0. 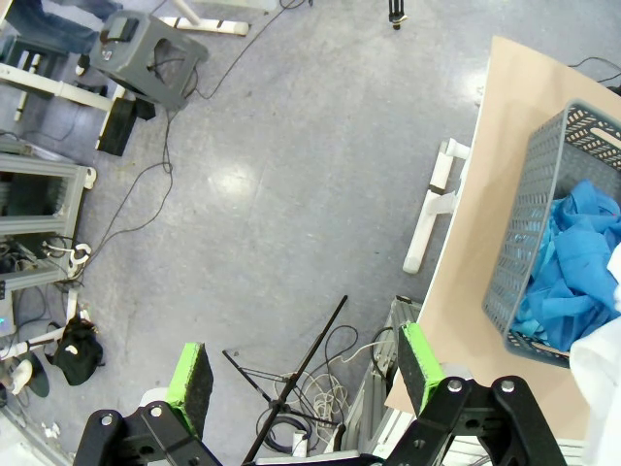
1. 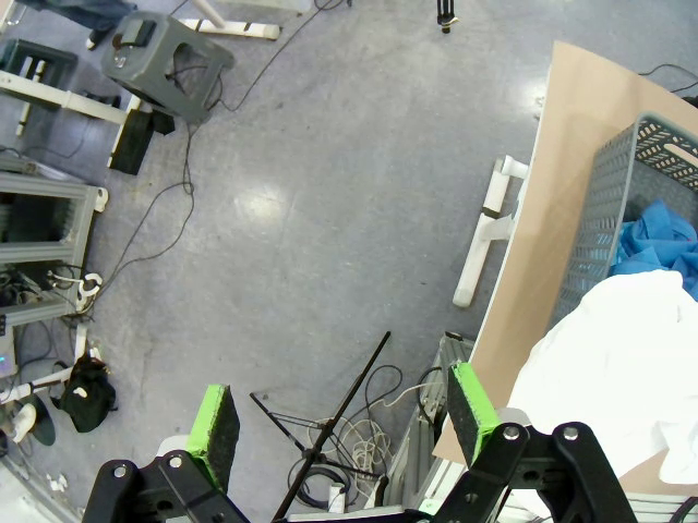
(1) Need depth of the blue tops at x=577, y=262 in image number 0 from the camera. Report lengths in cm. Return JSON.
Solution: {"estimate_cm": 28.1}
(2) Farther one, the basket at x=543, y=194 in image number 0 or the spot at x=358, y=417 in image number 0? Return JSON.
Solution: {"estimate": "spot at x=358, y=417 in image number 0"}
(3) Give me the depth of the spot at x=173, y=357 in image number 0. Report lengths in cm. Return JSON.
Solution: {"estimate_cm": 153.9}
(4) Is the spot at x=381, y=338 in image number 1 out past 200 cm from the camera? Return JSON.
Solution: {"estimate": false}
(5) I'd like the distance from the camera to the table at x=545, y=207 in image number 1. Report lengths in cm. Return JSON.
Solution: {"estimate_cm": 44.2}
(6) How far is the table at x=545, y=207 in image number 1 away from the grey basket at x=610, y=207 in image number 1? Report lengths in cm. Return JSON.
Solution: {"estimate_cm": 10.4}
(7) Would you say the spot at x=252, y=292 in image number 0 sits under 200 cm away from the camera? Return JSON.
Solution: {"estimate": true}
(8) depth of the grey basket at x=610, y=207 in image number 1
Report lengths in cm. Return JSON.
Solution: {"estimate_cm": 34.2}
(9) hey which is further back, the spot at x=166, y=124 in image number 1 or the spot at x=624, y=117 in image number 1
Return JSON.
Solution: {"estimate": "spot at x=166, y=124 in image number 1"}
